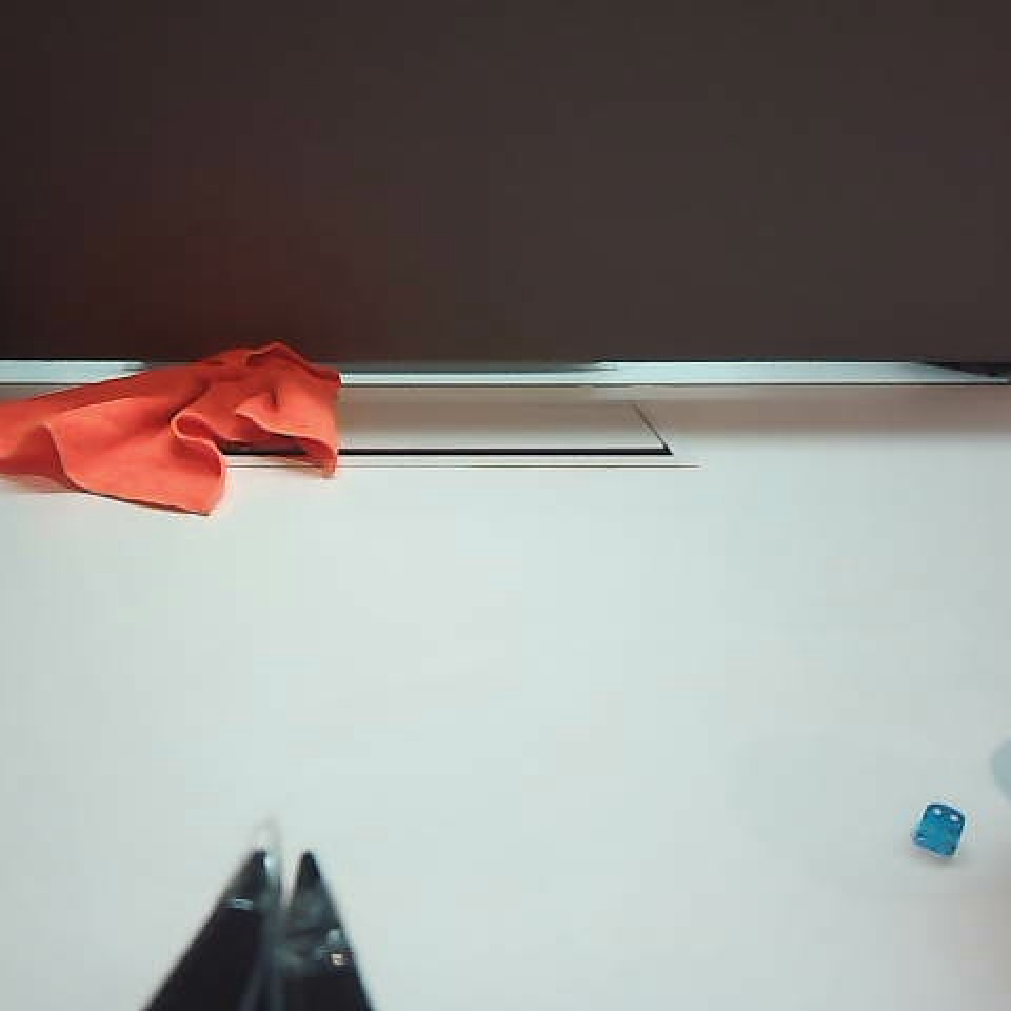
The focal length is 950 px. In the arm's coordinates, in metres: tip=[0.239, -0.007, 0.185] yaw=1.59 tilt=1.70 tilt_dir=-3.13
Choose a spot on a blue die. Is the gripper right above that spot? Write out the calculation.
Blue die: pixel (942, 828)
Spot straight below the gripper: below the picture
Offset right in the picture: about 0.189 m
Offset up in the picture: about 0.180 m
Picture right, in the arm's axes = (cos(yaw), sin(yaw)) = (cos(1.59), sin(1.59)) = (-0.019, 1.000)
Picture up, in the arm's axes = (-sin(yaw), cos(yaw)) = (-1.000, -0.019)
Move = offset right * picture right + offset up * picture up = 0.189 * (-0.019, 1.000) + 0.180 * (-1.000, -0.019) = (-0.184, 0.186) m
Target = tip + move = (0.239, -0.007) + (-0.184, 0.186) = (0.055, 0.179) m
Length of the move = sqrt((-0.184)^2 + 0.186^2) = 0.262 m
Lined up (within 0.02 m)? 0.262 >= 0.02, so no
